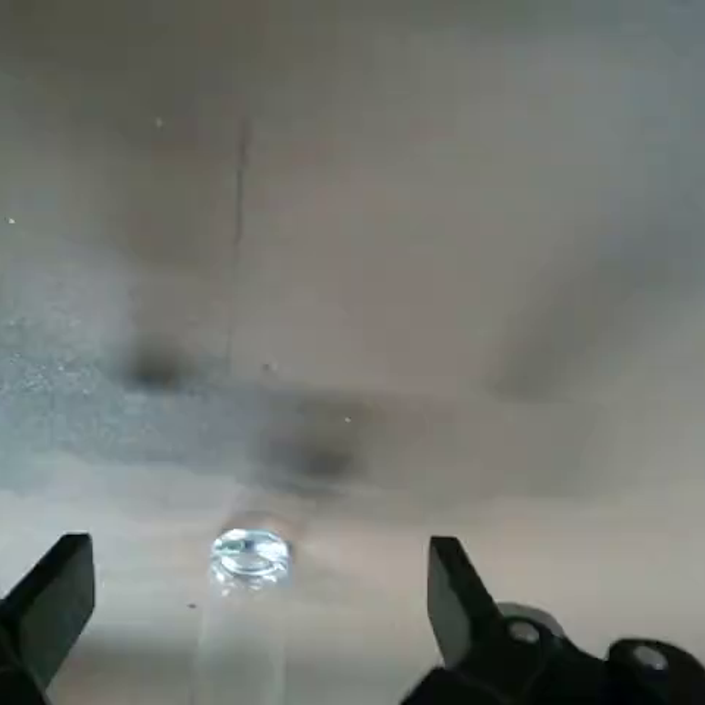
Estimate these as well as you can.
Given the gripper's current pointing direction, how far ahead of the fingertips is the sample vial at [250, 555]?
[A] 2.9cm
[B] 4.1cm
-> [B]
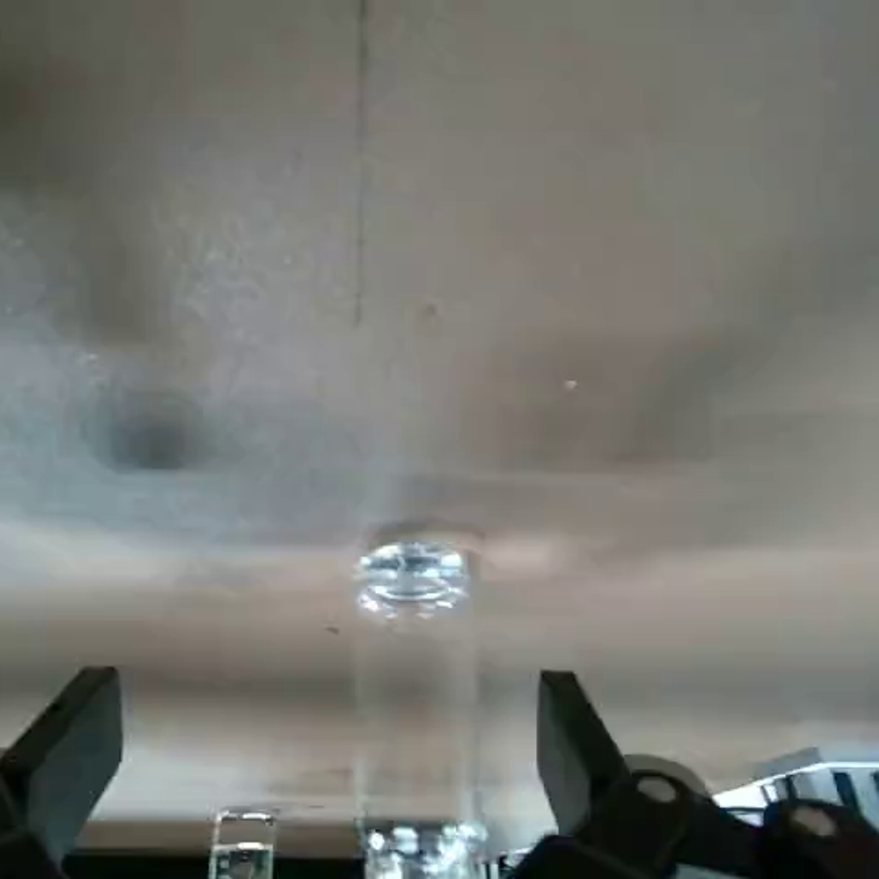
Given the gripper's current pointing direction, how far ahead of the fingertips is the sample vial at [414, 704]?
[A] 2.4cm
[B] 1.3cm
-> [A]
